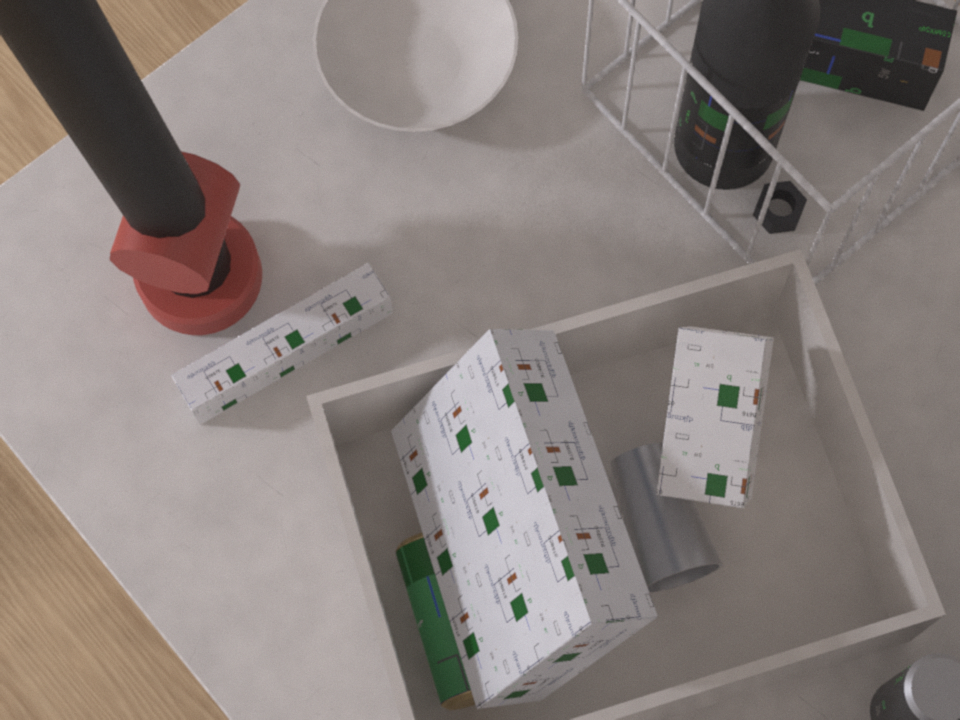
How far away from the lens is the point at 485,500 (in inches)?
51.13

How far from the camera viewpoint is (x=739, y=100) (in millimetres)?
1365

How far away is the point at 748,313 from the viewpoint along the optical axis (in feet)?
4.789

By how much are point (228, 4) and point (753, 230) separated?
1.267 metres

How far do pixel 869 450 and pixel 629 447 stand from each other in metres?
0.210

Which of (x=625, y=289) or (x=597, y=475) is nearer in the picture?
(x=597, y=475)

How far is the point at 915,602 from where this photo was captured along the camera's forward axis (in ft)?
4.320

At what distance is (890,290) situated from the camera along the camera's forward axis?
4.893 feet

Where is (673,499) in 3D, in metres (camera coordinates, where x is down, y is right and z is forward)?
(0.108, 0.150, 1.371)

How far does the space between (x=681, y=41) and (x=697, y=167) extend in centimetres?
13.7

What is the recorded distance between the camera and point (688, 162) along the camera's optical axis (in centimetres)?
150.8

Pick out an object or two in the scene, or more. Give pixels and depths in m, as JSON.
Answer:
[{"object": "cup", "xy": [661, 524], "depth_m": 1.362}, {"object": "box", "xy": [714, 416], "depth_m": 1.293}]

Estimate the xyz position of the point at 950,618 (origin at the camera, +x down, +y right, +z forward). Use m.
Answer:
(0.205, 0.374, 1.403)

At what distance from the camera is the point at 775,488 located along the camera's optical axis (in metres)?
1.435

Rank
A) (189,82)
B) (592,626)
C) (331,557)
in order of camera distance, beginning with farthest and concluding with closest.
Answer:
(189,82) > (331,557) > (592,626)

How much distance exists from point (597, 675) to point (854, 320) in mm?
371

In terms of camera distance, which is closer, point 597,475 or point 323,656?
point 597,475

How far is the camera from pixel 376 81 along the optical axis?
1.555 meters
